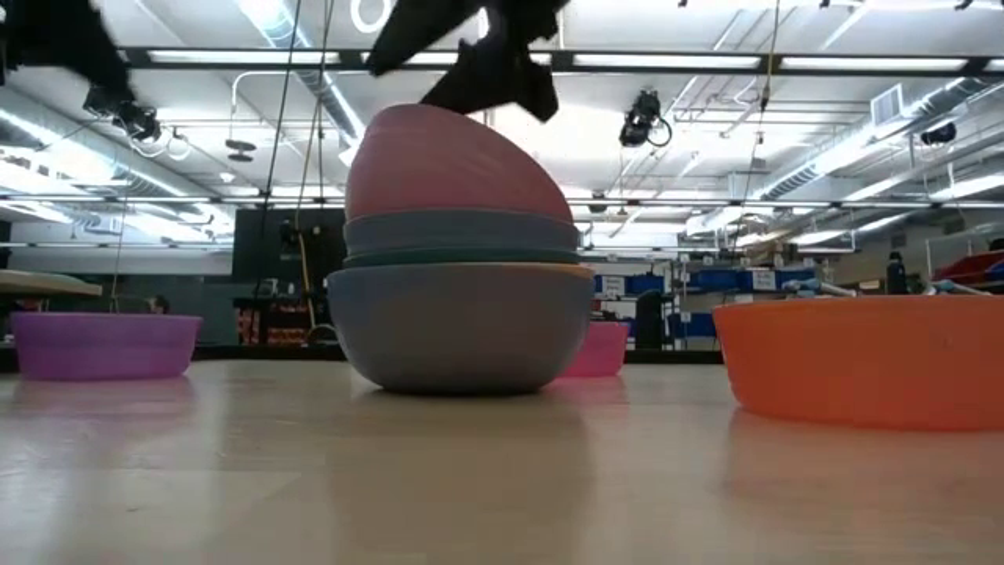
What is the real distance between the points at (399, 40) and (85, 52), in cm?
24.1
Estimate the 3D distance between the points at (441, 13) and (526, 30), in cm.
7.7
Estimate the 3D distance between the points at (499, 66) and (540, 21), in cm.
3.9
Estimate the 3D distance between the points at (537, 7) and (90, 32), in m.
0.30
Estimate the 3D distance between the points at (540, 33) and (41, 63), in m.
0.42
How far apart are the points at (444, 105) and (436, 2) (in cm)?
6.8
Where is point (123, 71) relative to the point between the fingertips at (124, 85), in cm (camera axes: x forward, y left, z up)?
-2.0, -1.3, 0.2
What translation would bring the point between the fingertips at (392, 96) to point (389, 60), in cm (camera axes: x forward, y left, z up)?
-2.9, -0.5, 0.9
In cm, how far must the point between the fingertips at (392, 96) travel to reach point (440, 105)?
3.2
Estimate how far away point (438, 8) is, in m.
0.26
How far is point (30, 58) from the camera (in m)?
0.41
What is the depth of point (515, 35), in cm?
31.9
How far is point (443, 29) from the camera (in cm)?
26.9
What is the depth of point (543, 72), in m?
0.35
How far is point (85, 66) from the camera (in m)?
0.39
